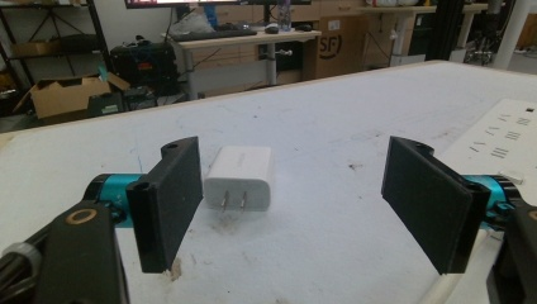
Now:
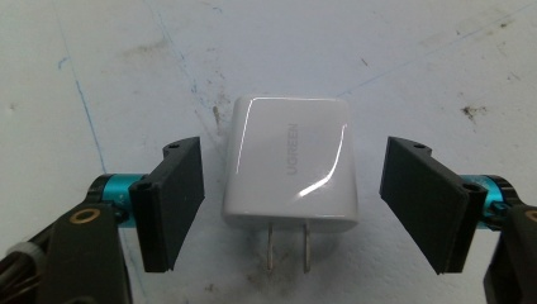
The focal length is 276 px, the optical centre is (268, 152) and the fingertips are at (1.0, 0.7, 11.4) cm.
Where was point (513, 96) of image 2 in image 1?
[379, 161]
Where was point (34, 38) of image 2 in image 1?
[121, 142]
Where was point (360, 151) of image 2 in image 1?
[284, 180]
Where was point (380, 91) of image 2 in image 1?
[302, 159]
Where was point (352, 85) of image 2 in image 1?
[287, 157]
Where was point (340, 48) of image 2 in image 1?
[283, 144]
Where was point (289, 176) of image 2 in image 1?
[237, 167]
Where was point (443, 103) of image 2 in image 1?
[338, 163]
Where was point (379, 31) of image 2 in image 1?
[307, 138]
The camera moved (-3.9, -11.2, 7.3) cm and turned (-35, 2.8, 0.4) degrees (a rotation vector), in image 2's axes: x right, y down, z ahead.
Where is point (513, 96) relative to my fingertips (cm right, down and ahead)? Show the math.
Match in image 1: (379, 161)
Lens distortion: small
Corrected for the turn = (379, 161) rotated by (35, -2.8, -0.4) degrees = (382, -27)
Disparity in x = 382 − 513 = -131 px
Pixels from centre = 382 − 268 = 114 px
Depth = (focal length × move right − pixels from centre × move ahead) / disparity = (276 × (-3.9) − 114 × 7.3) / (-131) = (-1076.4 − 832.2) / (-131) = -1908.6 / (-131) = 14.6 cm
Right of the camera = (x − centre x) × depth / focal length = (513 − 268) × 14.6 / 276 = 13.0 cm
Down from the camera = (y − centre y) × depth / focal length = (96 − 152) × 14.6 / 276 = -3.0 cm
Offset = (right, down, depth) − fingertips = (13.0, -3.0, 14.6) − (1.0, 0.7, 11.4) = (12.0, -3.7, 3.2) cm
Between the fingers? no
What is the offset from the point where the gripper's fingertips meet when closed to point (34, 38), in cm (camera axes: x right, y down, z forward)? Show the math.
Match in image 1: (121, 142)
Lens distortion: small
Corrected for the turn = (121, 142) rotated by (35, -2.8, -0.4) degrees = (61, -59)
Disparity in y = -59 − 38 = -97 px
Pixels from centre = -59 − 152 = -211 px
Depth = (focal length × move down − pixels from centre × move ahead) / disparity = (276 × (-11.2) − (-211) × 7.3) / (-97) = (-3091.2 − (-1540.3)) / (-97) = -1550.9 / (-97) = 16.0 cm
Right of the camera = (x − centre x) × depth / focal length = (34 − 268) × 16.0 / 276 = -13.6 cm
Down from the camera = (y − centre y) × depth / focal length = (38 − 152) × 16.0 / 276 = -6.6 cm
Offset = (right, down, depth) − fingertips = (-13.6, -6.6, 16.0) − (1.0, 0.7, 11.4) = (-14.6, -7.3, 4.6) cm
Between the fingers? no
